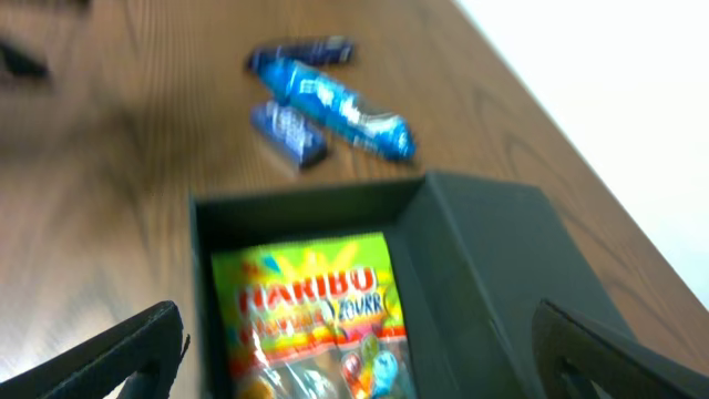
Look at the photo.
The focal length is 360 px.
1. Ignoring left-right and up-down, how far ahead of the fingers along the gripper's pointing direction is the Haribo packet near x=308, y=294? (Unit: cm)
14.9 cm or so.
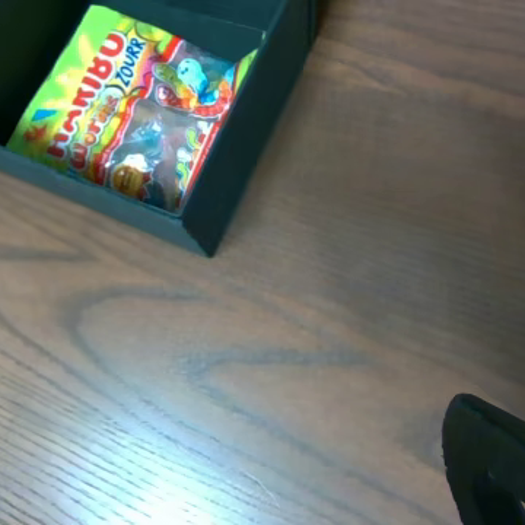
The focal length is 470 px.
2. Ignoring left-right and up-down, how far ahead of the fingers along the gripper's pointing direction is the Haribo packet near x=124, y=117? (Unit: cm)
28.1 cm or so.
